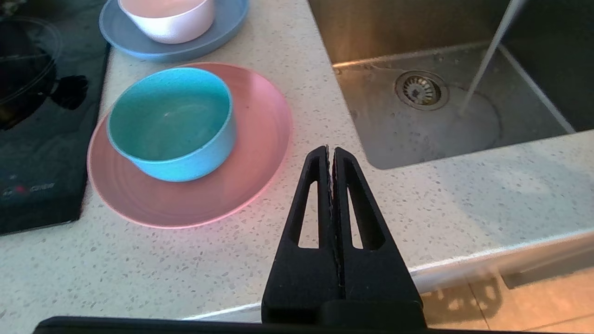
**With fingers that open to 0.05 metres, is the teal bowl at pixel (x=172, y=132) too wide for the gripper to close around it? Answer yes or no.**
Yes.

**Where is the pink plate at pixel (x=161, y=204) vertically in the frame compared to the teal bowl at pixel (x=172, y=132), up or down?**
Down.

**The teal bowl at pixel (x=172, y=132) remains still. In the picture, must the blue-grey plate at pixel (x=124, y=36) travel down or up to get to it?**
Down.

